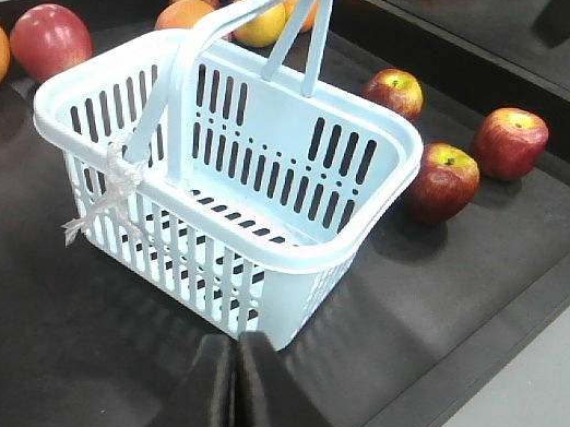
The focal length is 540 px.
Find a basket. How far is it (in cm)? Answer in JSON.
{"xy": [224, 203], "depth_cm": 56.1}
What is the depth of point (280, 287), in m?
0.36
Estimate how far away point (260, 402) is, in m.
0.09
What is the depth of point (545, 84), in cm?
66.7
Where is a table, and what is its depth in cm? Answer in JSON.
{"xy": [6, 355], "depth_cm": 42.5}
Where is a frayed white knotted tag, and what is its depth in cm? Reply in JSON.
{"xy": [105, 203], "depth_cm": 35.5}
